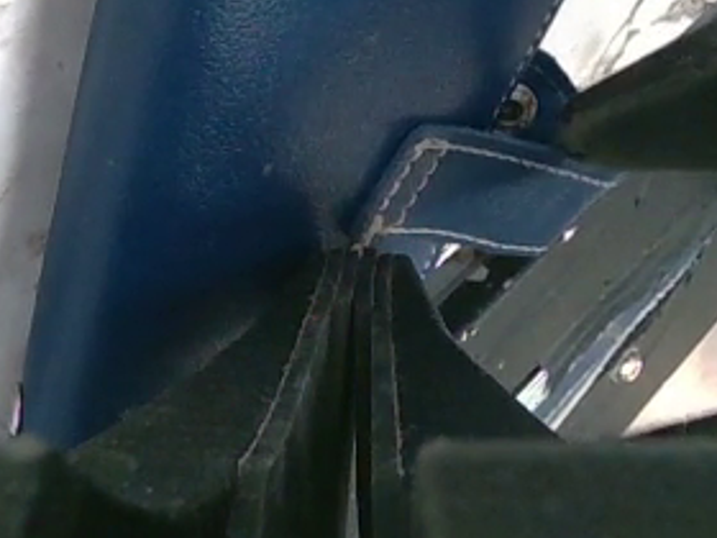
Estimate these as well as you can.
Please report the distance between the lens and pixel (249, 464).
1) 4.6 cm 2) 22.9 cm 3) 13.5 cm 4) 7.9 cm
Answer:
4
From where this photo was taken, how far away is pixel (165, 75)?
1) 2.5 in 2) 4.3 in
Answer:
2
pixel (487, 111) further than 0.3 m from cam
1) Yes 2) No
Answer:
2
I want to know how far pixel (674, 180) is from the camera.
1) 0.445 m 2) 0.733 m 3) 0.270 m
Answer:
3
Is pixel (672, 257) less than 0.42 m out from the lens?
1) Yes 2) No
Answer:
1
